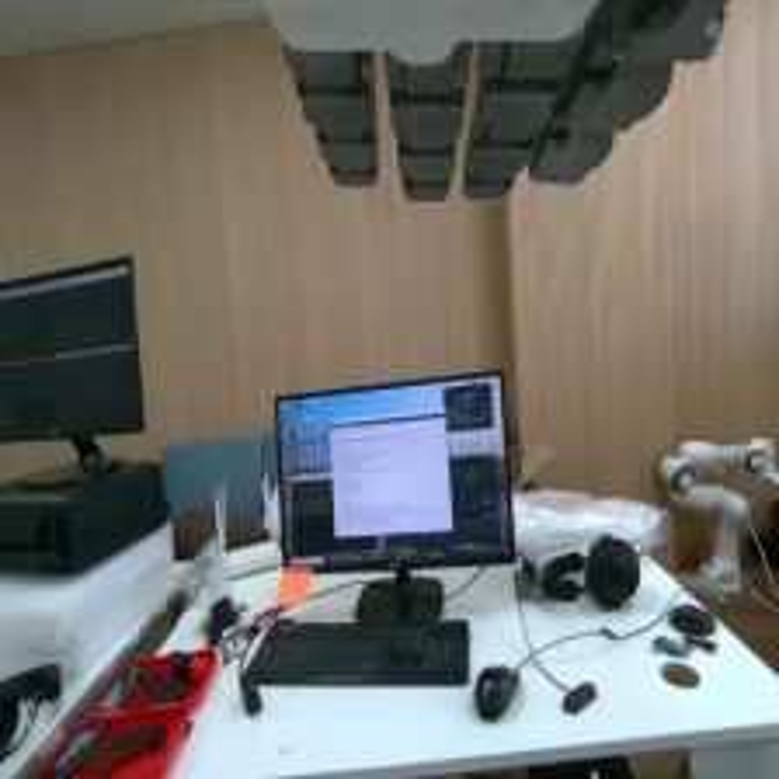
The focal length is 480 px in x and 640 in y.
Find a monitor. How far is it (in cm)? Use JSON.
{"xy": [415, 474], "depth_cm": 109.4}
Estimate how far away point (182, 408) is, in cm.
287.2
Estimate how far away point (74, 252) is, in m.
2.845
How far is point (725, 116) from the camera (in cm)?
264.5
